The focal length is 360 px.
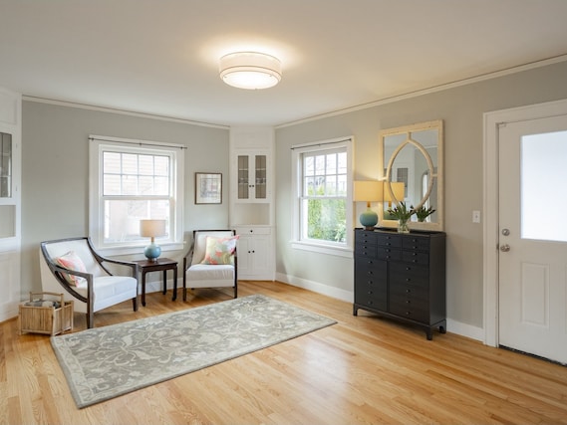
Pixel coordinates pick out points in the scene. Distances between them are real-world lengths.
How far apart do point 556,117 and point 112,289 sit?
4515mm

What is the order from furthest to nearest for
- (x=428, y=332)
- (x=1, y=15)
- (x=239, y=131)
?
(x=239, y=131), (x=428, y=332), (x=1, y=15)

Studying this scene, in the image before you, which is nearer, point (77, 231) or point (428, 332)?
point (428, 332)

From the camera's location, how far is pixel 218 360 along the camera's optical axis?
294 cm

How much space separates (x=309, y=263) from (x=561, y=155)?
3.22m

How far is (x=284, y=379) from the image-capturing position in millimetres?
2683

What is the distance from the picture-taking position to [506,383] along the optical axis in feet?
8.86

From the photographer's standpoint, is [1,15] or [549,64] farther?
[549,64]

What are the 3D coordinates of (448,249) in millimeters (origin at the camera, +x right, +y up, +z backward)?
(1696, -379, -3745)

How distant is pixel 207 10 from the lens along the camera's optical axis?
224 cm

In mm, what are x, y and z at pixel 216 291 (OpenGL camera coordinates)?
(-980, -1151, -5199)

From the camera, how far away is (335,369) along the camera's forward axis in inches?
112

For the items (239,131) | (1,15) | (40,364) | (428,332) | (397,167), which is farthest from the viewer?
(239,131)

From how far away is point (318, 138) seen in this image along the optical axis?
5.14 m

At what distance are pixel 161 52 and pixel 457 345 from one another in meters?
3.67

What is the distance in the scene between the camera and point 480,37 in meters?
2.67

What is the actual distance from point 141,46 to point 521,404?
372cm

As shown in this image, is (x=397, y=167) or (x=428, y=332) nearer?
(x=428, y=332)

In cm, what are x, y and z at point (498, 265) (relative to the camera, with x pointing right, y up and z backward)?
(198, -49, -338)

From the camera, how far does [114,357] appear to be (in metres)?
2.95

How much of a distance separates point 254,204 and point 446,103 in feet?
11.0

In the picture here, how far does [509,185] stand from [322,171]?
2438mm

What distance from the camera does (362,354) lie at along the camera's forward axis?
3.14 meters
